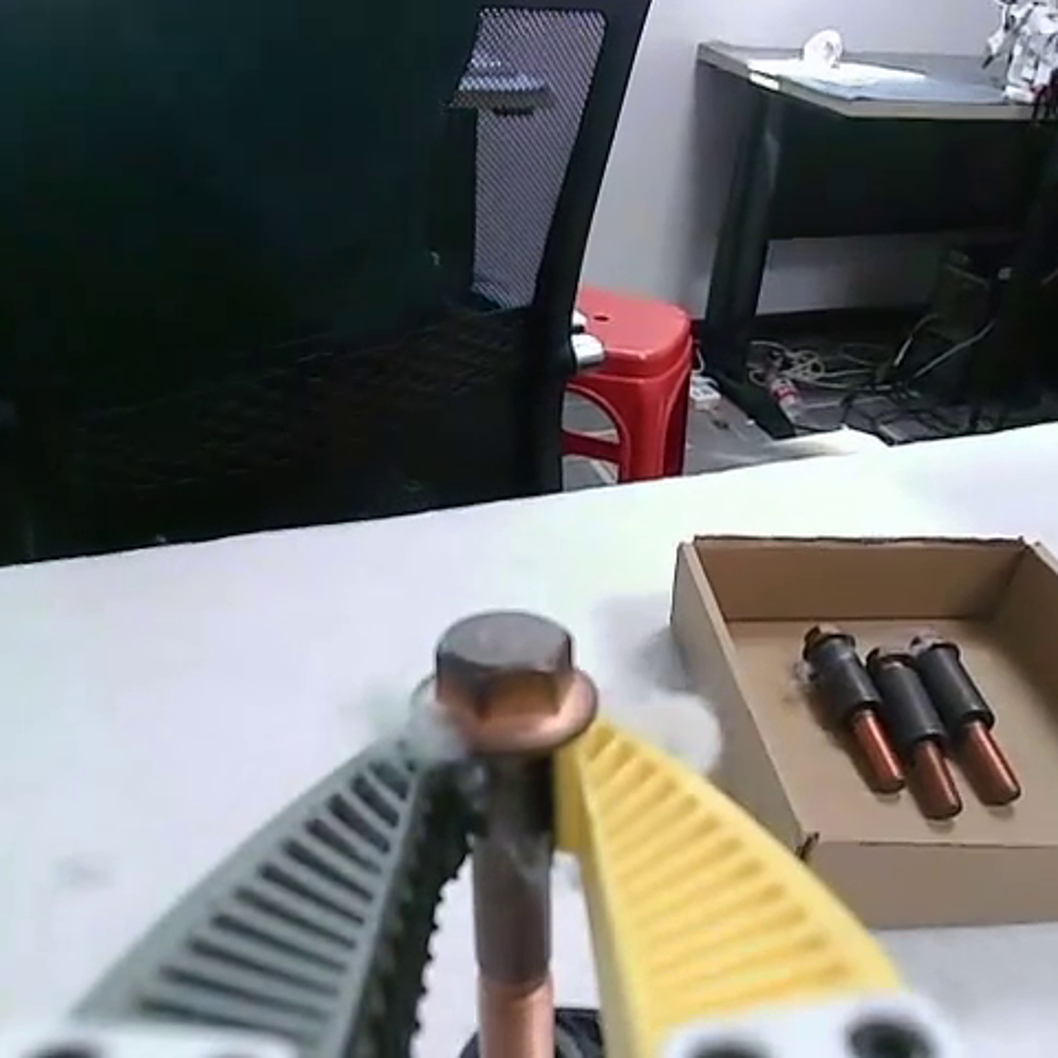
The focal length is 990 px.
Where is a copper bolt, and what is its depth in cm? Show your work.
Pixel: (933, 787)
Opposite edges: (917, 743), (944, 817)
Size in pixels = √((944 - 917)² + (817 - 743)²) = 79 px
Real size ≈ 2.7 cm
Depth = focal length · real size / size in pixels = 990 · 2.7 / 79 = 33.8 cm
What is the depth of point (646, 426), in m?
1.548
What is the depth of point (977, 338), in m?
2.275
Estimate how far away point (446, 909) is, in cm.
29.8
